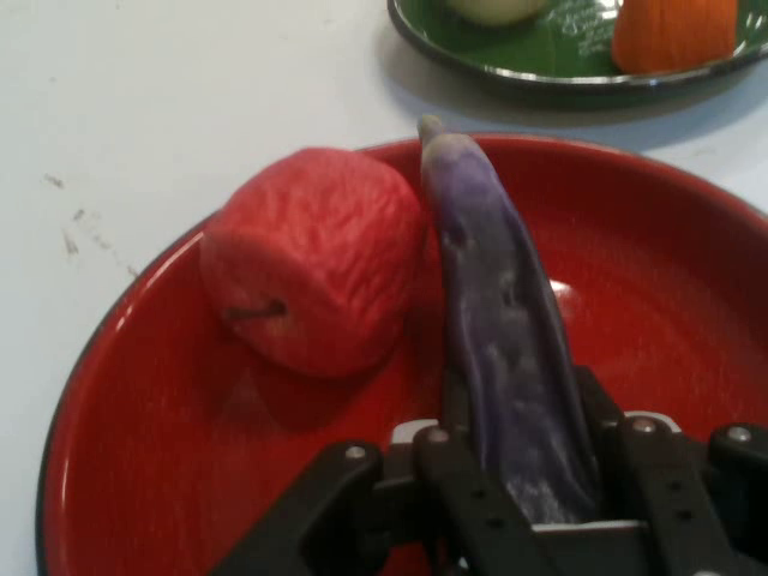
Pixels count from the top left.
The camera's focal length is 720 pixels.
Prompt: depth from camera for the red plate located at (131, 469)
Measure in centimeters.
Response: 22.1 cm.

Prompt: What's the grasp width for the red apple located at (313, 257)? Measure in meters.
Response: 0.069 m.

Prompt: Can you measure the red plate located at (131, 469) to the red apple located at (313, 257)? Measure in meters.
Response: 0.085 m.

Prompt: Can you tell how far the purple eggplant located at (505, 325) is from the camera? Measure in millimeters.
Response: 186 mm.

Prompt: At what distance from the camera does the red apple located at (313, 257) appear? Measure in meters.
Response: 0.214 m.

